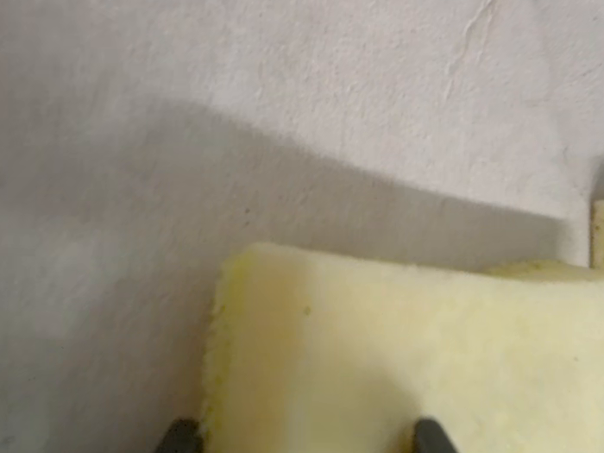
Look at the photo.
Question: How far from the camera would you say point column 244, row 136 is? Round it.
Answer: 11 cm

Question: How far from the camera would you say point column 291, row 215 is? Round it.
Answer: 11 cm

Question: How far from the camera would you say point column 386, row 378 is? Round it.
Answer: 9 cm

Question: How far from the camera would you say point column 305, row 241 is? Round it.
Answer: 12 cm

